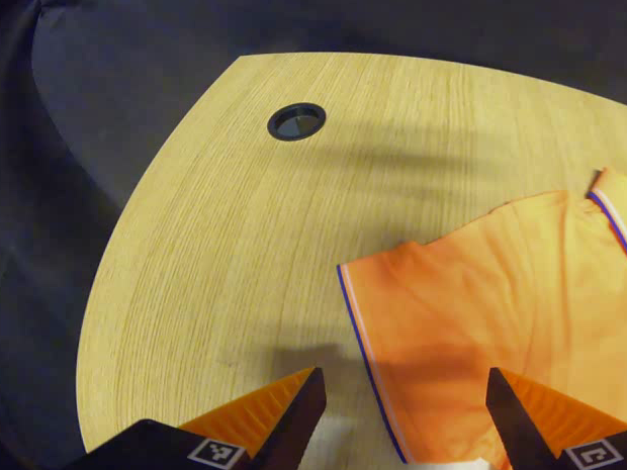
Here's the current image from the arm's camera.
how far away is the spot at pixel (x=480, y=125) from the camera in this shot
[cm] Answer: Approximately 26.3 cm
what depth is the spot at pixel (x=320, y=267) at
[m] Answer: Approximately 0.235 m
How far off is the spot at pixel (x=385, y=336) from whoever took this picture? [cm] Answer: Approximately 19.3 cm
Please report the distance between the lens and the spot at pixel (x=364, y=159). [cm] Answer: Approximately 26.9 cm
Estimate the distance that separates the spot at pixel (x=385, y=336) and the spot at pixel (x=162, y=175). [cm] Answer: Approximately 28.1 cm
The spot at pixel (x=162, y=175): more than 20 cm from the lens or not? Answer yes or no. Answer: Yes
